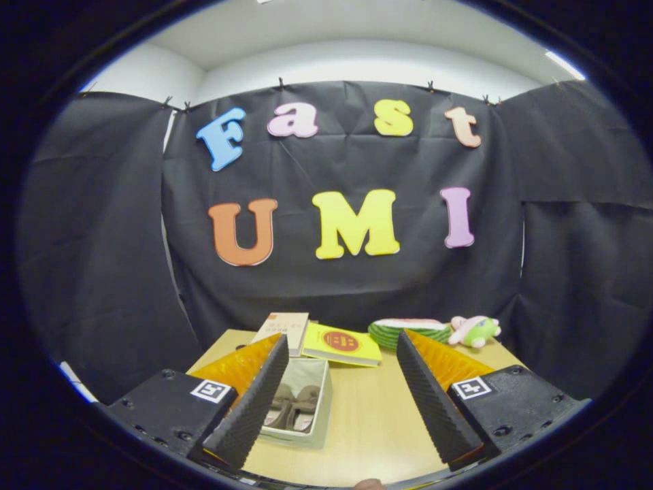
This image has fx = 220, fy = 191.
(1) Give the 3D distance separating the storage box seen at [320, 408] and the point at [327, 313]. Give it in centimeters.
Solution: 58.6 cm
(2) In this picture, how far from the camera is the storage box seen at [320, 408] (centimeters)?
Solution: 31.1 cm
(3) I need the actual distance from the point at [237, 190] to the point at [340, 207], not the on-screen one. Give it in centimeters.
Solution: 46.5 cm
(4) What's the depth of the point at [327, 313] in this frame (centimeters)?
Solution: 89.5 cm
